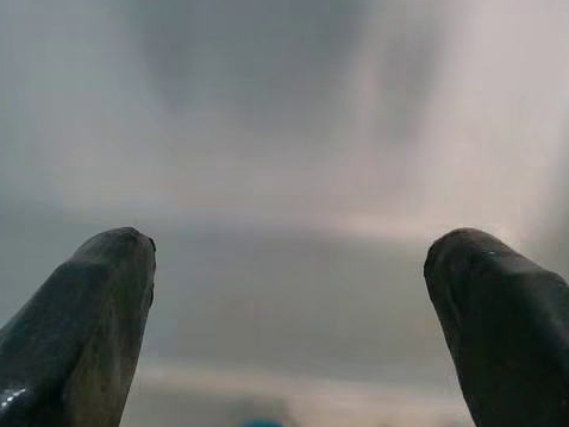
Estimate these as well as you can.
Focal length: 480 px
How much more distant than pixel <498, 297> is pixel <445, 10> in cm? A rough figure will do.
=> It's 8 cm farther away.
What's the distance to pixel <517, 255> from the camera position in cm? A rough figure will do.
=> Maybe 8 cm.
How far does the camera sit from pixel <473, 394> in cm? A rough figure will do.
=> Roughly 8 cm from the viewpoint.
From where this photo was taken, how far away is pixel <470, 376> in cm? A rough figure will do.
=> That's 8 cm.
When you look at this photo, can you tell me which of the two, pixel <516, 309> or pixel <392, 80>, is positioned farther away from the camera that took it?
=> Pixel <392, 80> is further away.
